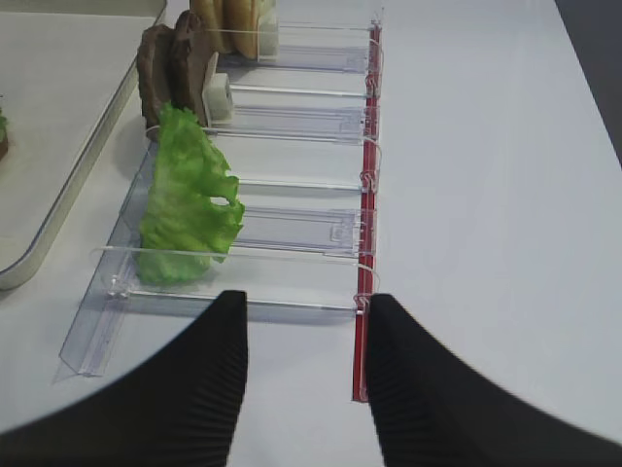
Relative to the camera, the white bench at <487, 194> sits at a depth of 36.4 cm.
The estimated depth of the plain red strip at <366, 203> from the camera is 35.7 cm.
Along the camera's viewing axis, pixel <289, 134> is 40.4 cm out.
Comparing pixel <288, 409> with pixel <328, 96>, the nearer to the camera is pixel <288, 409>.
